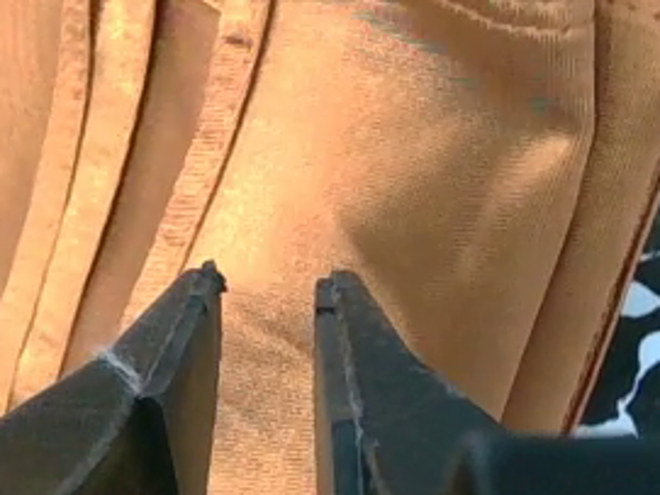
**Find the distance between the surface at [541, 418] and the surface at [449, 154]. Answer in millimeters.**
approximately 46 millimeters

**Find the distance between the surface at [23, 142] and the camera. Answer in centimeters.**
approximately 21 centimeters

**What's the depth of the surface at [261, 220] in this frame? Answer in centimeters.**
approximately 19 centimeters

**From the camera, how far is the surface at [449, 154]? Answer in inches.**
approximately 7 inches

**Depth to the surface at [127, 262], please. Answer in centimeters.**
approximately 21 centimeters

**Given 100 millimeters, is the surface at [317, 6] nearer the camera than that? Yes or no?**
no

